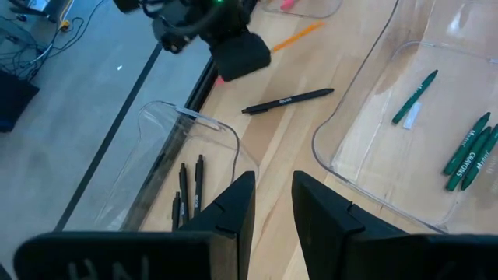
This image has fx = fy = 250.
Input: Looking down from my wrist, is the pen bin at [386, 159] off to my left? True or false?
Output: false
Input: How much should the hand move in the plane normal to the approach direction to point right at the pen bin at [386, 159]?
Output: right 16.3 cm, down 7.4 cm
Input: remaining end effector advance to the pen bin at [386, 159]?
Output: 20.1 cm
